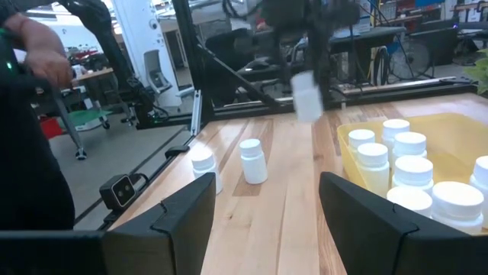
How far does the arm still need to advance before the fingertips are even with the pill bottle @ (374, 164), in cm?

18.4

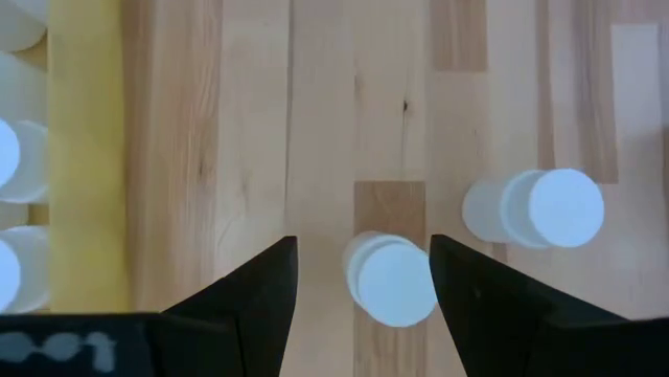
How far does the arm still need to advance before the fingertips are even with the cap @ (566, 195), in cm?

4.3

